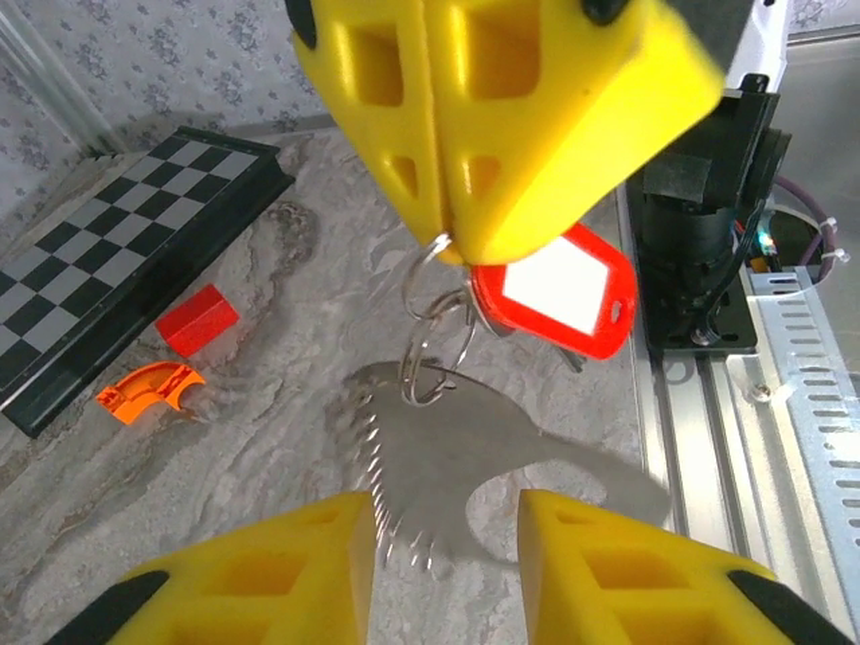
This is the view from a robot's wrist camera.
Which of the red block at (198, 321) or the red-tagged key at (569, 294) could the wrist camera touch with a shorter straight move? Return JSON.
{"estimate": "the red-tagged key"}
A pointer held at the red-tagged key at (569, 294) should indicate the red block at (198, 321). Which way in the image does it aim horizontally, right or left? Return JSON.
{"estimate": "left"}
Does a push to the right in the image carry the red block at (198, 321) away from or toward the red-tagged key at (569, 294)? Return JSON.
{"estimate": "toward"}
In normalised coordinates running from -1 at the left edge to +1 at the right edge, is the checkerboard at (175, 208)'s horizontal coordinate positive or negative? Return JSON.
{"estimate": "negative"}
